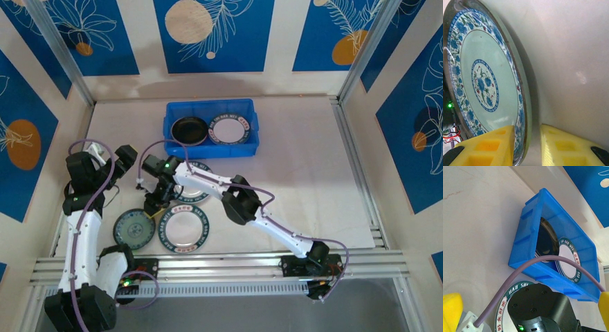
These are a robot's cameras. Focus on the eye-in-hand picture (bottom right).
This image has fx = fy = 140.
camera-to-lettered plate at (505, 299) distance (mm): 299
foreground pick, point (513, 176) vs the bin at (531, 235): bin at (531, 235)
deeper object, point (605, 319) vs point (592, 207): point (592, 207)
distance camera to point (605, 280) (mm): 924
